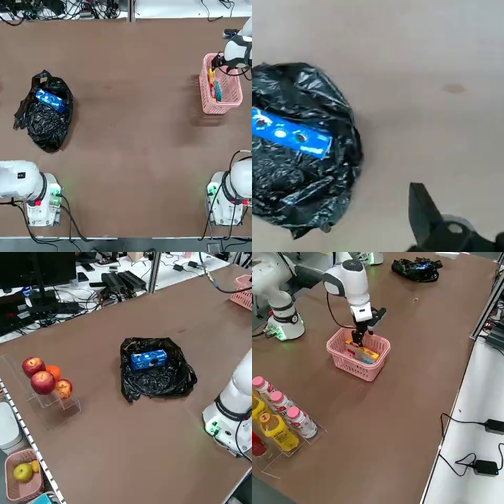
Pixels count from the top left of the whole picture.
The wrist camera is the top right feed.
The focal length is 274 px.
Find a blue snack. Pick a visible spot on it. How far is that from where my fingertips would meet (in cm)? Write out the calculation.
Where the fingertips would meet: at (330, 186), depth ≈ 15.6 cm
Blue snack: at (287, 133), depth ≈ 56.0 cm
Forward = object depth - fingertip depth = 56.0 - 15.6 = 40.4 cm
Right of the fingertips ≈ -10.9 cm
Down from the fingertips ≈ 2.1 cm
Distance = √(forward² + right² + down²) = √(40.4² + (-10.9)² + 2.1²) = 41.9 cm
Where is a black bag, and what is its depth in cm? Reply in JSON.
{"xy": [295, 175], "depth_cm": 63.9}
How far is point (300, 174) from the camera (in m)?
0.640
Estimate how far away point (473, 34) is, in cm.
61.9
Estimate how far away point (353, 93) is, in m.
0.621
